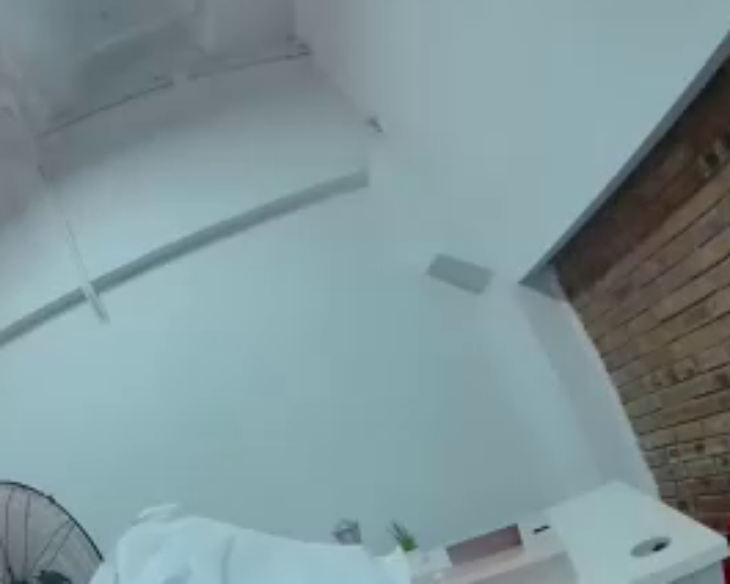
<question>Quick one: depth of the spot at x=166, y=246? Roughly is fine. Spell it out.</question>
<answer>Five feet.</answer>
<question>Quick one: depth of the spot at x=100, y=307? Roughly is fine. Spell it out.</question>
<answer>Five feet.</answer>
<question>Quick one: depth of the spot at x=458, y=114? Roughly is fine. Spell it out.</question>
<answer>Five feet.</answer>
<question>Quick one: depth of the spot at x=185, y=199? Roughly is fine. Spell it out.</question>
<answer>Five feet.</answer>
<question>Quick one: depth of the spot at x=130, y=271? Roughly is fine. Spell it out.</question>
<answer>Five feet.</answer>
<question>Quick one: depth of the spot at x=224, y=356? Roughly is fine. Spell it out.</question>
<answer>Five feet.</answer>
